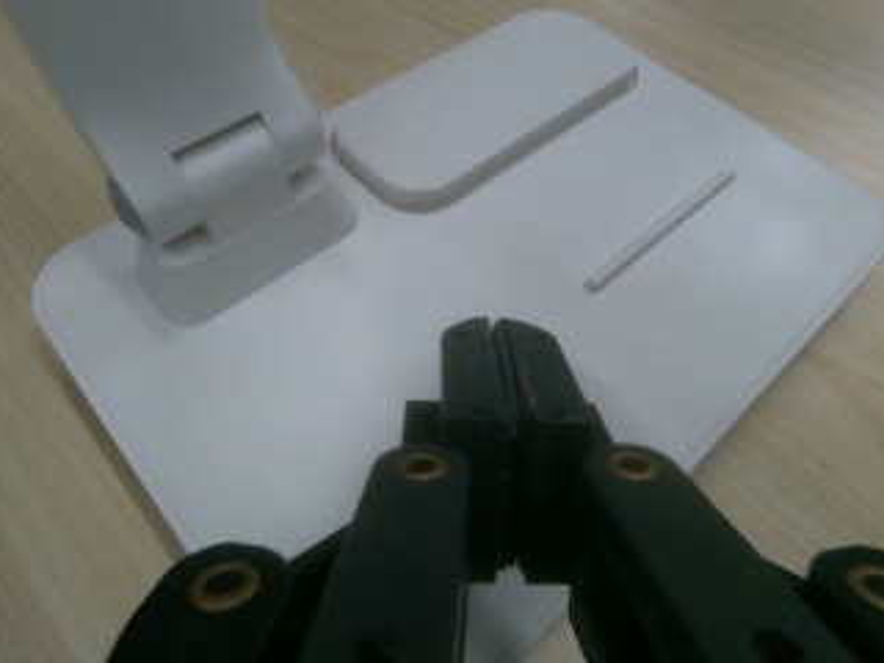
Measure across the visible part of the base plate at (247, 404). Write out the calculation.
True size ≈ 17.8 cm
Edges: (116, 440), (863, 192)
Size in the image = √((863 - 116)² + (440 - 192)²) = 787 px
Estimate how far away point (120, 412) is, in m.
0.112
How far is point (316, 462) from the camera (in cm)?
10.8
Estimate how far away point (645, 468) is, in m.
0.068
